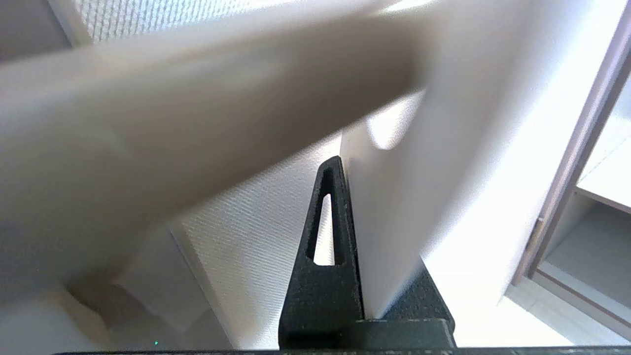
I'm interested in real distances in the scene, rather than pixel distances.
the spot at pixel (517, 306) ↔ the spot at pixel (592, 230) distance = 42.8 centimetres
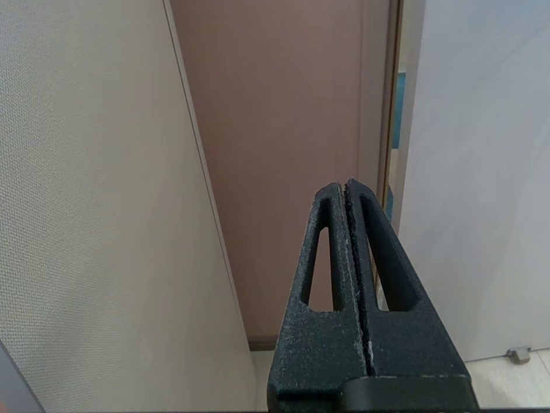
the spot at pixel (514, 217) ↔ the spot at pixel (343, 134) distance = 31.6 centimetres
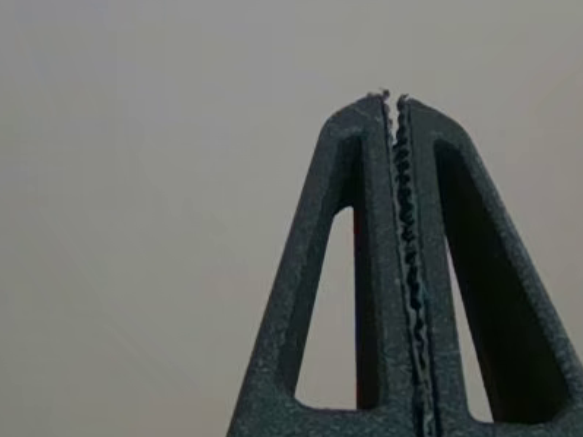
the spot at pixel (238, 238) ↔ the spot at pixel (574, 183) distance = 23.4 centimetres
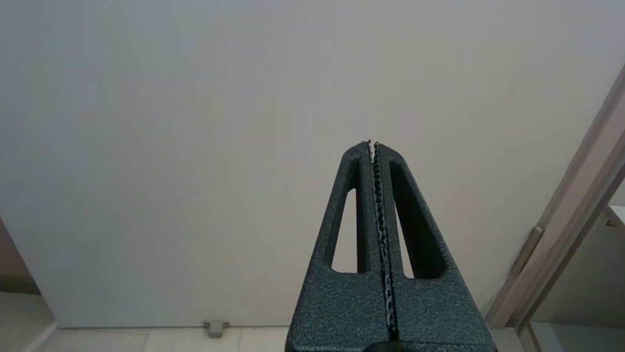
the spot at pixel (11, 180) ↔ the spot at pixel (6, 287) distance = 43.2 centimetres
